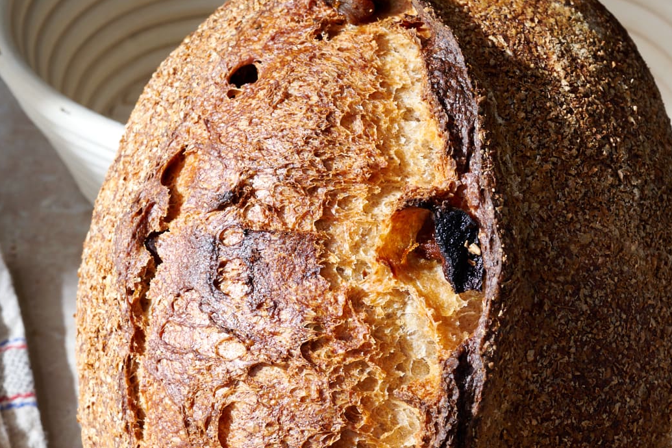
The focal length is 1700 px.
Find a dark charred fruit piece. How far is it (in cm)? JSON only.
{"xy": [458, 248], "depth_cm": 45.0}
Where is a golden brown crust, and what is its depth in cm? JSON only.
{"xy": [391, 338], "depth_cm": 45.3}
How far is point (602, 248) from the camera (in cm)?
47.0
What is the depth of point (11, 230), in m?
0.739
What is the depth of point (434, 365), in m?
0.452
